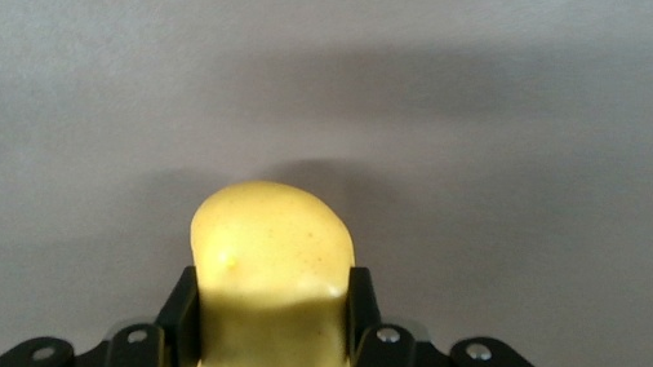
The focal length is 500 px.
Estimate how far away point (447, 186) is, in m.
0.196
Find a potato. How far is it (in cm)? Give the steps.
Location: (271, 297)
Opposite edges: (200, 306), (345, 307)
Span in pixels = √((345 - 200)² + (307 - 306)²) = 145 px
True span ≈ 4.1 cm
Distance from the camera = focal length × true span / span in pixels = 500 × 4.1 / 145 = 14.1 cm
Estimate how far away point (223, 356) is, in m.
0.135
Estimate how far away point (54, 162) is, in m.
0.192
